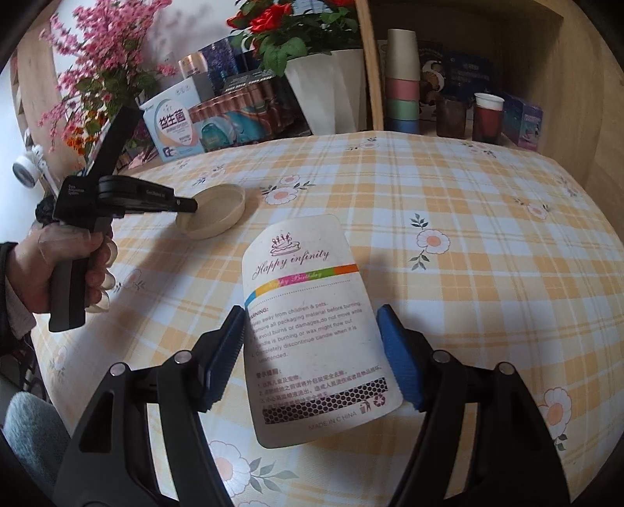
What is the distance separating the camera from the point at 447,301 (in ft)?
0.478

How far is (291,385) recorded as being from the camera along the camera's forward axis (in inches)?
3.37

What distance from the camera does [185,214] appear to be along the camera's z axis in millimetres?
270

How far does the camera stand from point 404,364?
76 mm

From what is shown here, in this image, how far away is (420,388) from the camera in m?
0.062

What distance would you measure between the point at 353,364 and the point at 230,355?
50 mm

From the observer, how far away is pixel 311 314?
0.103 meters

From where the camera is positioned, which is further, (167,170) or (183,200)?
(167,170)

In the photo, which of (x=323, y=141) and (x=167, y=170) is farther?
(x=167, y=170)

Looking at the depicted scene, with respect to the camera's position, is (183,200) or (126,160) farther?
(126,160)

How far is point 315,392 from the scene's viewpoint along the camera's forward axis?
8.3 centimetres

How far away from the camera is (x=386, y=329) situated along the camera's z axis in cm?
9.6

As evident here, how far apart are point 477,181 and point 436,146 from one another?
0.379 ft

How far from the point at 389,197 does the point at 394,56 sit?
0.983 ft

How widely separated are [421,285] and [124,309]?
27.8 centimetres

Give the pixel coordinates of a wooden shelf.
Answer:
[527, 59]

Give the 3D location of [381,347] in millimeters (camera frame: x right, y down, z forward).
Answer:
(30, 43, 96)

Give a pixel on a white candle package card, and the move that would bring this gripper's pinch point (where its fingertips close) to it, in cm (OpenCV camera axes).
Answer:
[312, 331], offset (-0.1, -0.2, -3.1)

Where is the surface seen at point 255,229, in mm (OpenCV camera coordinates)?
(-58, -21, 239)
